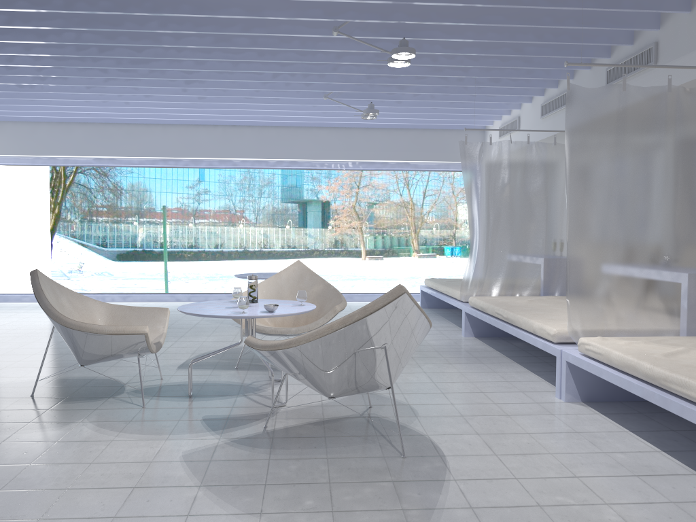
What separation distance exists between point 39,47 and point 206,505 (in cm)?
442

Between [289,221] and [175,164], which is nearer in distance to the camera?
[175,164]

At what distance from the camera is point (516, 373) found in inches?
167

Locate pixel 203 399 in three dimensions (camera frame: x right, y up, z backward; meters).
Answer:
(-0.85, -0.81, -3.53)

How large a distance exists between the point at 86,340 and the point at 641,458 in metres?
2.81

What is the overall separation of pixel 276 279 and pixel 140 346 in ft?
5.46

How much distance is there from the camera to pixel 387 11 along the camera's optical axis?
4182 mm

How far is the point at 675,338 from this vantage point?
3379mm

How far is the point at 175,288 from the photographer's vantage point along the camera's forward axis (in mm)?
10091

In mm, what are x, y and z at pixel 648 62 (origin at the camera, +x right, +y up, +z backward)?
(2214, 1458, -4436)

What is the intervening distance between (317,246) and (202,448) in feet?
24.9

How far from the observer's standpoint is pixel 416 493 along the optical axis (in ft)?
7.48

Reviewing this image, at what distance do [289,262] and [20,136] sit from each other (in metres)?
4.35

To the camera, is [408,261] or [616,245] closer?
[616,245]

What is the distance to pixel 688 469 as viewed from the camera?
8.29 ft

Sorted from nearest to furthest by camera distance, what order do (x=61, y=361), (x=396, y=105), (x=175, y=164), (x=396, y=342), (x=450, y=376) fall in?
(x=396, y=342) < (x=450, y=376) < (x=61, y=361) < (x=396, y=105) < (x=175, y=164)

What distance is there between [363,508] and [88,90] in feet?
19.0

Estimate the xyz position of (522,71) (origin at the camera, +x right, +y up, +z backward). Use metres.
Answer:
(1.64, 1.78, -5.68)

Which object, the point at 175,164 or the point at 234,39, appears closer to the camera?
the point at 234,39

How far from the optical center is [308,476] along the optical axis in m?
2.43

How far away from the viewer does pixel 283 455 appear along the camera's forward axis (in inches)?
105

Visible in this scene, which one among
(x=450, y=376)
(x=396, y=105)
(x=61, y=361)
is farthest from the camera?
(x=396, y=105)

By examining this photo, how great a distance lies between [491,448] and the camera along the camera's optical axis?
9.06ft
